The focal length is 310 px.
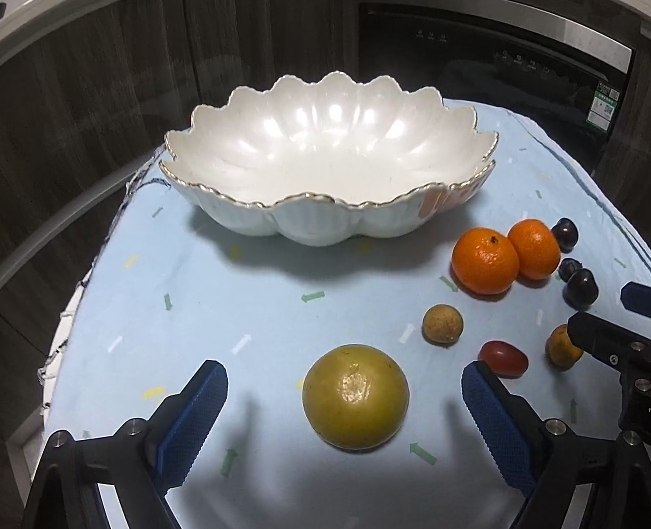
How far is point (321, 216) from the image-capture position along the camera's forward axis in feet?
0.509

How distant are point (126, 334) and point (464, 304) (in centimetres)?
22.7

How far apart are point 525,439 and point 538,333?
0.440ft

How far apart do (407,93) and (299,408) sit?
0.335m

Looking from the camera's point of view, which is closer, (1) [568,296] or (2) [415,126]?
(1) [568,296]

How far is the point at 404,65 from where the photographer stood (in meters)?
0.563

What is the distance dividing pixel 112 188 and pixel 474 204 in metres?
0.577

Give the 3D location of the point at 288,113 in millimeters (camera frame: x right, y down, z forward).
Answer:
(-45, -178, 329)

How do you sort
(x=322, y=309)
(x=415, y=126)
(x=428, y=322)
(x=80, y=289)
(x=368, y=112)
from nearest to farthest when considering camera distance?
(x=428, y=322)
(x=322, y=309)
(x=80, y=289)
(x=415, y=126)
(x=368, y=112)

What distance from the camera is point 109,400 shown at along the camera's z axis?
5.58 inches

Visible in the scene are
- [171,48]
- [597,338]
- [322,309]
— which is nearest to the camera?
[597,338]

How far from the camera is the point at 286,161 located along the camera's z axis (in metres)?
0.299

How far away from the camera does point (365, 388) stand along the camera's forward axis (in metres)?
0.110

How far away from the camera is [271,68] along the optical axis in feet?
1.825

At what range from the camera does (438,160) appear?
0.887 ft

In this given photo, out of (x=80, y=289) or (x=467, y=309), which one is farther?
(x=80, y=289)

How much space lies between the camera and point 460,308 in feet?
0.588

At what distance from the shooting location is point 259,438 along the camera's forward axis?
0.133 m

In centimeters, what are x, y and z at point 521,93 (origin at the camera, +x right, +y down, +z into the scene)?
(35.4, -32.3, 41.7)

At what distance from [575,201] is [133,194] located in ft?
1.606

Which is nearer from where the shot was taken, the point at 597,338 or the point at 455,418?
the point at 597,338

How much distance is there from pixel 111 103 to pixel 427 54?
61.0 cm

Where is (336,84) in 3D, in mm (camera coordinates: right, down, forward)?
(10, -222, 332)
